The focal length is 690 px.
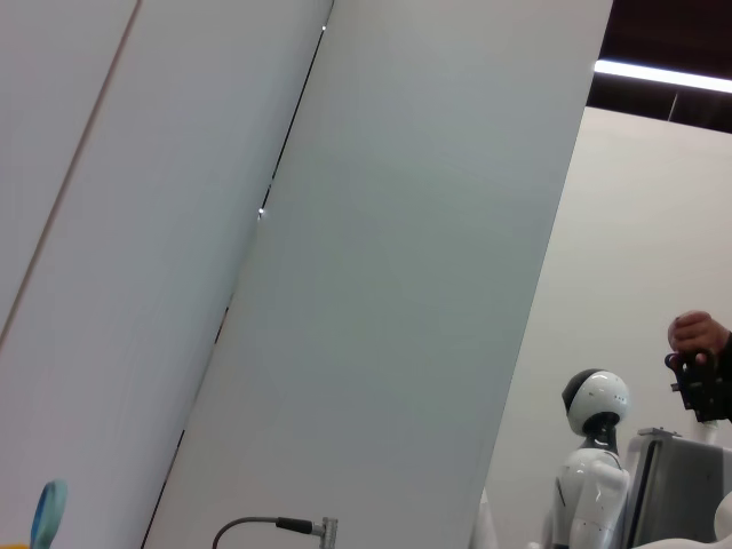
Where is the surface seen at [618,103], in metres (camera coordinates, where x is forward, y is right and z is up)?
(4.037, 1.492, 1.000)

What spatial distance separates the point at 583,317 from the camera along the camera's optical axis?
9.393ft

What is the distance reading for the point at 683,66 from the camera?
3806 mm

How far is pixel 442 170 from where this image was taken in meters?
0.95

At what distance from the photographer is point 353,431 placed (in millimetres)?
893

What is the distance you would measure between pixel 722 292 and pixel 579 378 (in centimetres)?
103.9

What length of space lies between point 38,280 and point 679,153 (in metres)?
2.95

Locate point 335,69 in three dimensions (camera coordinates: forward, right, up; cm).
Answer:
(102.3, -3.3, 30.5)

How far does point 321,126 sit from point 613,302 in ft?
7.15

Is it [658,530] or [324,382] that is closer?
[324,382]

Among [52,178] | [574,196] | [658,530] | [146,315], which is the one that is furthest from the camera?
[574,196]

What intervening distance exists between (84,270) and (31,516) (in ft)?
0.78

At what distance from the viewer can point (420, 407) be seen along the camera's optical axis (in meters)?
0.89

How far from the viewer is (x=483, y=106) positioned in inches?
37.81

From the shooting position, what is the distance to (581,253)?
2.94 metres

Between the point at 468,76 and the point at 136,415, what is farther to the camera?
the point at 468,76

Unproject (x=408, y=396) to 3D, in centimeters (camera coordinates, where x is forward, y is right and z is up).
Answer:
(89.1, 6.5, -15.2)

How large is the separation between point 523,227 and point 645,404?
2.12 m

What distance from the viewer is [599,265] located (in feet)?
9.55

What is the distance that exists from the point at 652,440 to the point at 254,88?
160.5 cm

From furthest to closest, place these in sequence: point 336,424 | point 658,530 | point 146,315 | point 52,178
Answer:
1. point 658,530
2. point 336,424
3. point 146,315
4. point 52,178

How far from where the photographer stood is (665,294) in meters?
2.84
